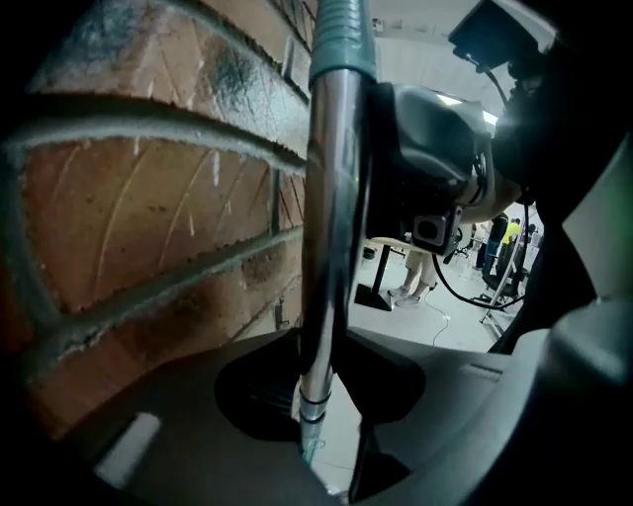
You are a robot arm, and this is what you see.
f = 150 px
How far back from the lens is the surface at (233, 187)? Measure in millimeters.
Looks like 67 mm.

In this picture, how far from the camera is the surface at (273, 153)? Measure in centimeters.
Close to 8.8 cm.

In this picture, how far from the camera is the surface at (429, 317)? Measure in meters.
I'd estimate 1.337 m.

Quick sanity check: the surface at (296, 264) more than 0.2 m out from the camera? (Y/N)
N

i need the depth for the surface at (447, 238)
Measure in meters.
About 0.101 m from the camera.

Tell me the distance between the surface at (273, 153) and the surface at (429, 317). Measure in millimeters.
Around 1962 mm.

